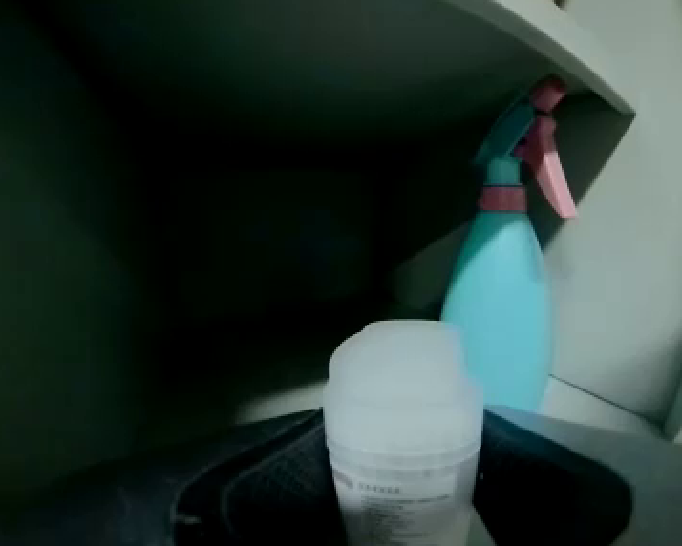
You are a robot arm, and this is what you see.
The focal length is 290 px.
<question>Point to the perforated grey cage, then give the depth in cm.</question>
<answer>This image doesn't seem to have a perforated grey cage in it.</answer>
<question>Where in the image can you see the translucent white plastic jar?</question>
<answer>(402, 451)</answer>
